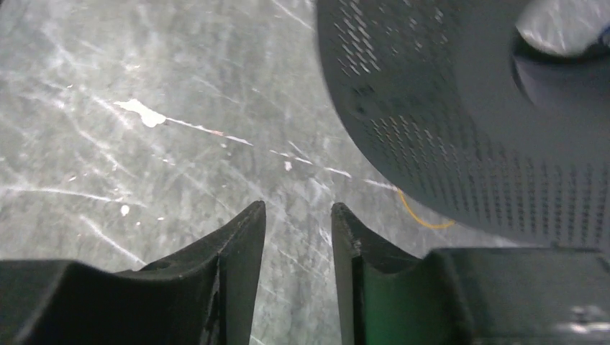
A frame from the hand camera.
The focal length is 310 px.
**would 23 millimetres of forward travel leave the gripper short of the perforated flange seen at column 460, row 122
Answer yes or no.**
No.

**Quick one: is the perforated flange seen at column 460, row 122 leftward of the tool tip? Answer yes or no.**
No.

